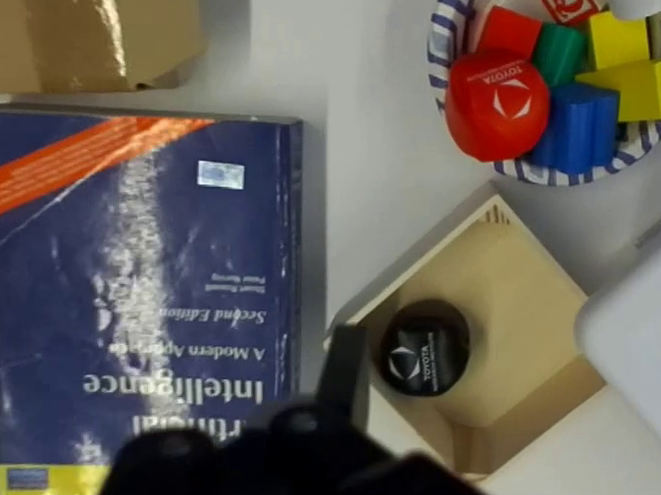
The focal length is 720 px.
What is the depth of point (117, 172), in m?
0.41
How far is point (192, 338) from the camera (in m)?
0.43
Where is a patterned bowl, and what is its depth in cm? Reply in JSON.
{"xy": [448, 35], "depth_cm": 40.0}
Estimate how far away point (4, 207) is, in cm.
40.8
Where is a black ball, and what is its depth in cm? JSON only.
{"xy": [425, 350], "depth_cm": 41.3}
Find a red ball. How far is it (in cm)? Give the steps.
Location: (498, 106)
Edge pixels: (497, 50), (497, 162)
Size in pixels = 162 − 50 = 112 px
Physical size ≈ 5.8 cm
Depth = focal length × physical size / size in pixels = 720 × 5.8 / 112 = 37.3 cm
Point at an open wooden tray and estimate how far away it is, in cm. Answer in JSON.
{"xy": [528, 306], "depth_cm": 46.5}
